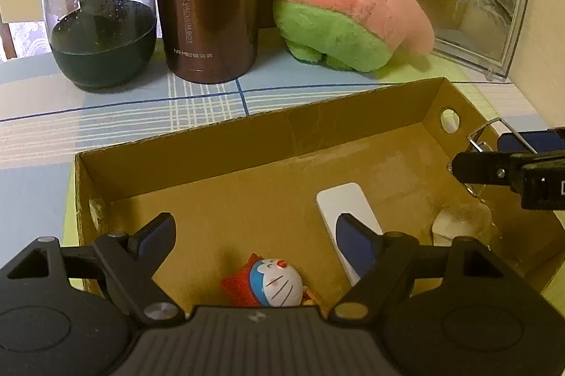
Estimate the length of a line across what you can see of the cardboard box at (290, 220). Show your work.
Physical span ≈ 12.3 cm
Edges: (268, 112), (303, 279)
Span in pixels = sqrt((303 - 268)^2 + (279 - 112)^2) = 171 px
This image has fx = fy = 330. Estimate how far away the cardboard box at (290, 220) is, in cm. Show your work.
Distance = focal length * physical span / span in pixels = 330 * 12.3 / 171 = 23.7 cm
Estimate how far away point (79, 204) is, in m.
0.167
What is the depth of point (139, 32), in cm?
30.9
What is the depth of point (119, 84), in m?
0.333
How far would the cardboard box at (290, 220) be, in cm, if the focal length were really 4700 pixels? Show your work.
Distance = focal length * physical span / span in pixels = 4700 * 12.3 / 171 = 338.1 cm
